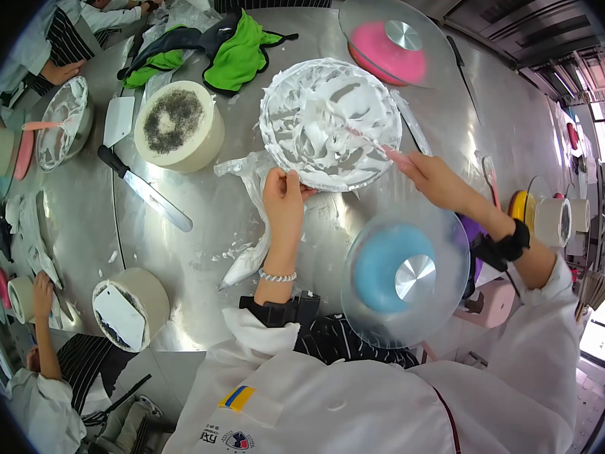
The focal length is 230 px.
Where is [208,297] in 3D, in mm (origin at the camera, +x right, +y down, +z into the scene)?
(-189, 140, 423)

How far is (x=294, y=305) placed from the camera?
1.046 ft

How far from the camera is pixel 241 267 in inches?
15.75

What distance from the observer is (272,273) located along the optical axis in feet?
0.963

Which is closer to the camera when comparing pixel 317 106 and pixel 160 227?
pixel 317 106

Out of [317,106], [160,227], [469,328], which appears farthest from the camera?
[469,328]

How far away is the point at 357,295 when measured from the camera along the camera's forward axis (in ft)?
1.456

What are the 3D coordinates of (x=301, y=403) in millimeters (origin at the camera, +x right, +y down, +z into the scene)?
(-3, 164, 171)

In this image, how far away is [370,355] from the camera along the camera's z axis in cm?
35.4

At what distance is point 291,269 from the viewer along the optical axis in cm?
30.6

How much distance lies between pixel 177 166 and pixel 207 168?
71mm

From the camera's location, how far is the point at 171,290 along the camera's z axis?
414 millimetres

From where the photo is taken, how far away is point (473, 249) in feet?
0.882

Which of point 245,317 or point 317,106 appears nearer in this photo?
point 245,317

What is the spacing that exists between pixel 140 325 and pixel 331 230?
0.398m

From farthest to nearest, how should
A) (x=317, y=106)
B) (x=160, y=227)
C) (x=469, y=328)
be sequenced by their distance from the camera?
1. (x=469, y=328)
2. (x=160, y=227)
3. (x=317, y=106)

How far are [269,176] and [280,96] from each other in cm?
14.8

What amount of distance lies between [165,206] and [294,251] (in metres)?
0.285

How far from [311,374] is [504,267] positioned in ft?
1.022

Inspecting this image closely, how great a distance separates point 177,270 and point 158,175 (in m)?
0.194

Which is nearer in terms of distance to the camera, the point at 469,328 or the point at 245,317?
the point at 245,317

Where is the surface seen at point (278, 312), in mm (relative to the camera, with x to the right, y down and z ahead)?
(-33, 116, 300)

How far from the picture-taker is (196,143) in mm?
306
